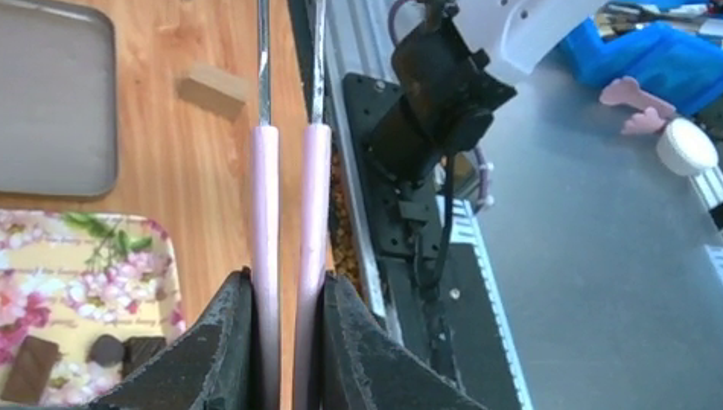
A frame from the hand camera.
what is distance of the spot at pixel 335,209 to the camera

56.6 cm

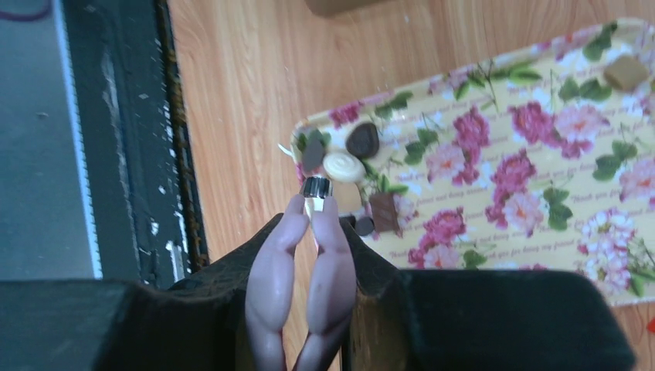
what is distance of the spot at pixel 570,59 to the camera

26.6 cm

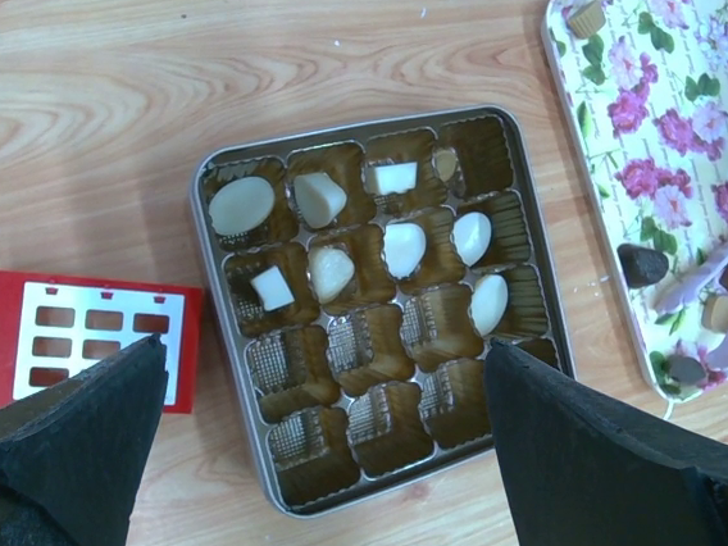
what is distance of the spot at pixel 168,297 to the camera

26.8 cm

